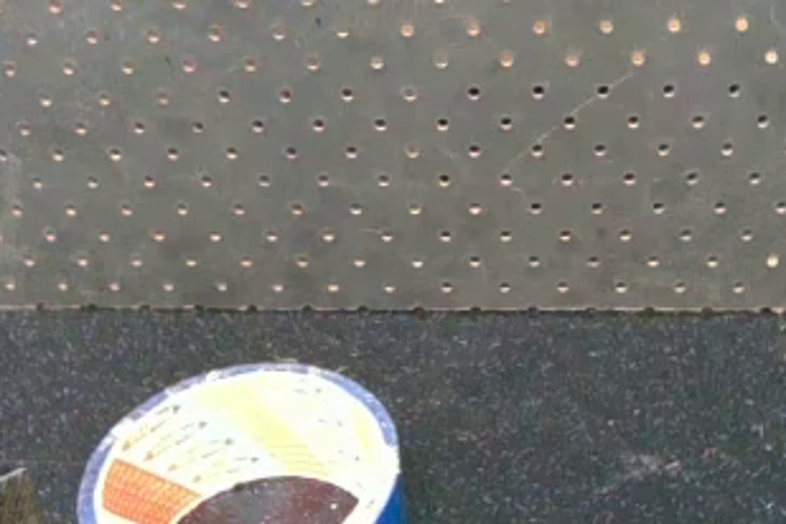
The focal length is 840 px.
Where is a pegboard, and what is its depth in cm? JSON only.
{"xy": [670, 31], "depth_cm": 31.5}
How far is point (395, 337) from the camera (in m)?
0.36
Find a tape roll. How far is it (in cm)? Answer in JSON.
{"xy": [240, 489], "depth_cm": 29.6}
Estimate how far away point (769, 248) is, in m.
0.35
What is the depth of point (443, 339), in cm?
36.1
